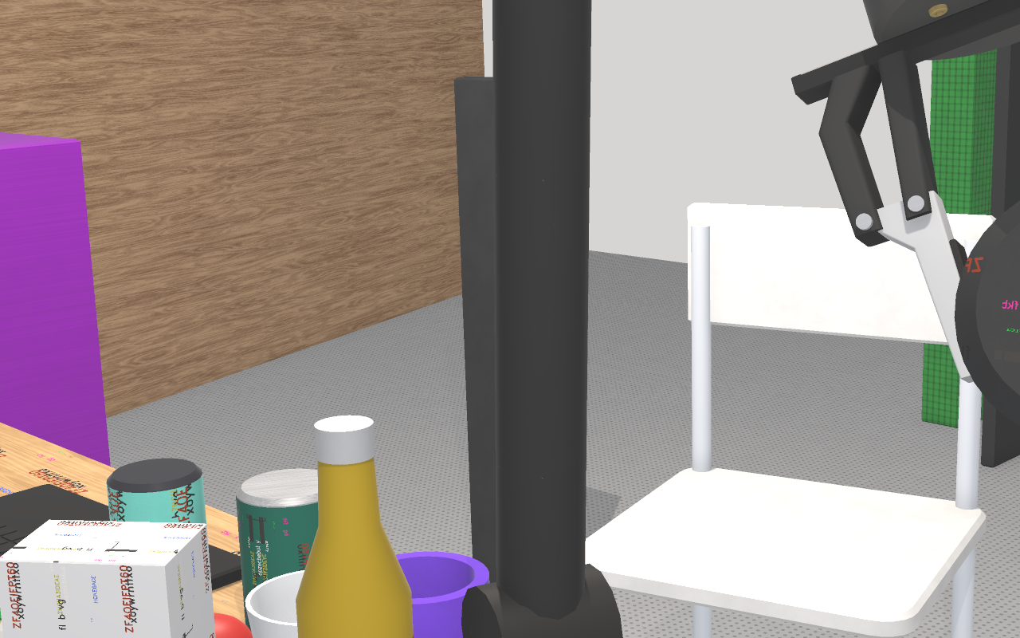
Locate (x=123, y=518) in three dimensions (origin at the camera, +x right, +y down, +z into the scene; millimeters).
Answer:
(-266, 138, 1010)

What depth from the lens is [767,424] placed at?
3.954 m

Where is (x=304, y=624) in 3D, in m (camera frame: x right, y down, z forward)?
(-0.104, 0.156, 0.745)

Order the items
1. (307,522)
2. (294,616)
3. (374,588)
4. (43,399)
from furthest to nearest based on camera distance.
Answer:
(43,399)
(307,522)
(294,616)
(374,588)

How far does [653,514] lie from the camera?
1.961 m

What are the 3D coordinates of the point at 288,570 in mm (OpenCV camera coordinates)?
(-152, 173, 1008)

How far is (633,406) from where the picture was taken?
417.3cm

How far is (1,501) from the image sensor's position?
51.94 inches

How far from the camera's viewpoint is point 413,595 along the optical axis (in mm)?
1062

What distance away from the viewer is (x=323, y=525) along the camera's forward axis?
743 mm

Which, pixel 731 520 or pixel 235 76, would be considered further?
pixel 235 76

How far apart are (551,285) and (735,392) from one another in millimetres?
3649

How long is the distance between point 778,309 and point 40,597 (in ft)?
4.669

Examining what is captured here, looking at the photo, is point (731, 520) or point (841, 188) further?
point (731, 520)

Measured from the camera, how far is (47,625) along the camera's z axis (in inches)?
30.07

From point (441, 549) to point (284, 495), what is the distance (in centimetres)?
214.8

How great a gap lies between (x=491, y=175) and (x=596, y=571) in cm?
181.6

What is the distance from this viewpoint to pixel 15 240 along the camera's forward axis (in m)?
2.033

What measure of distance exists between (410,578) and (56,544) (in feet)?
1.095

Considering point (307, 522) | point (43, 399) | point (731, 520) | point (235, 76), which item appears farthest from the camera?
point (235, 76)

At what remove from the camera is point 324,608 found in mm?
736

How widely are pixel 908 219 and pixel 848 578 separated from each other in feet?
4.568
